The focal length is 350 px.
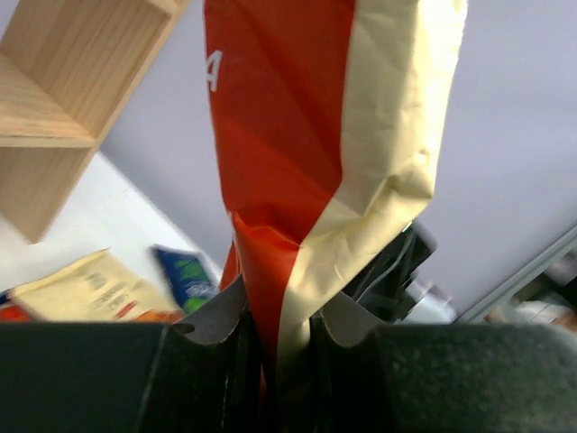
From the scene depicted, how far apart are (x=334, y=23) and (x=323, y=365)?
67mm

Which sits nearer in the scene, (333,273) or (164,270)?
(333,273)

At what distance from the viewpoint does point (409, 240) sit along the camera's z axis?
350 mm

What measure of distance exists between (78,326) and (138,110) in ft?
3.339

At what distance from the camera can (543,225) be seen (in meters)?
0.762

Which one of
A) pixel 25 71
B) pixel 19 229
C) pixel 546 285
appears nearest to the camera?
pixel 25 71

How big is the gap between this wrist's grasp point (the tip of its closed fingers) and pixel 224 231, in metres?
0.803

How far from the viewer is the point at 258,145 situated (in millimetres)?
79

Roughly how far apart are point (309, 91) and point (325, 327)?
50mm

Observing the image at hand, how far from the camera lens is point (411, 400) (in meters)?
0.032

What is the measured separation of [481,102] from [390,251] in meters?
0.584

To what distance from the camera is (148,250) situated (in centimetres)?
73.9

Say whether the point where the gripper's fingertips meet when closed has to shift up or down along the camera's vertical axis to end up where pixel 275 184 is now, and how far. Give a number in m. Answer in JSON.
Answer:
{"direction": "up", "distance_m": 0.027}

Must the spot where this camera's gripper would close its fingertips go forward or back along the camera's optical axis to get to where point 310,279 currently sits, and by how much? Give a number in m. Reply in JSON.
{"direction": "back", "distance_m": 0.071}

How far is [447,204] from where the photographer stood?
0.801m

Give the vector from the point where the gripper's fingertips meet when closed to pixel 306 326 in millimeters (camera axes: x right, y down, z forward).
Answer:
(6, 6, -67)

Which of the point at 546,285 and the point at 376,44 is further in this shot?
the point at 546,285

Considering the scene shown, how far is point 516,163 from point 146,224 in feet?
2.719

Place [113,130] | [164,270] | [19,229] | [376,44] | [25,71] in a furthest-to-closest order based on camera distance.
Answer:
[113,130]
[164,270]
[19,229]
[25,71]
[376,44]

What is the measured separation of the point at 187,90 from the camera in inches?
34.87

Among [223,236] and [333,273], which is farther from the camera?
[223,236]

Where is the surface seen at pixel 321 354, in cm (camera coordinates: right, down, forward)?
(0.7, 2.9, 7.5)

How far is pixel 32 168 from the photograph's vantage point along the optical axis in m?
0.525

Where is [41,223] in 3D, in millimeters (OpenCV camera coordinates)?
(-389, 5, 544)

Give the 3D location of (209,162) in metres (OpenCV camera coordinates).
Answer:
(-0.207, -0.147, 0.909)

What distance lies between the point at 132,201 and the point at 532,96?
2.983 ft

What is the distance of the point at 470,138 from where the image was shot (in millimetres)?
762
